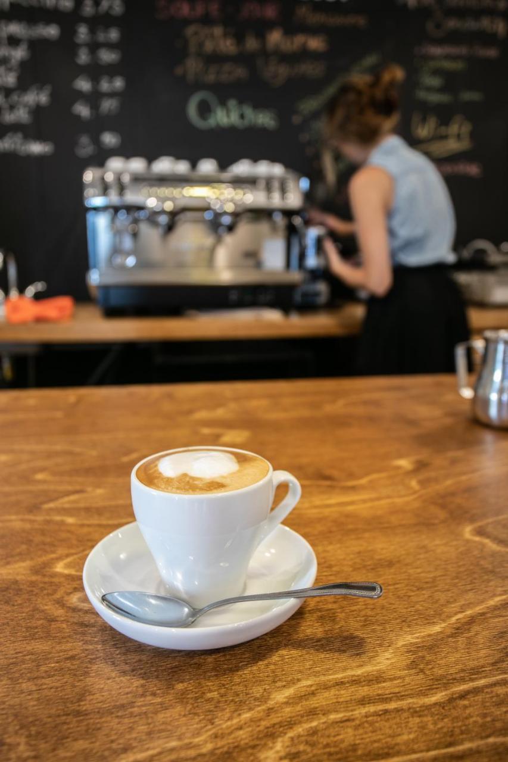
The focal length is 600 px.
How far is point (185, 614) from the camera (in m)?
0.446
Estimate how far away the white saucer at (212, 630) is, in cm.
49.9
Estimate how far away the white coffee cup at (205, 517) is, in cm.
46.6
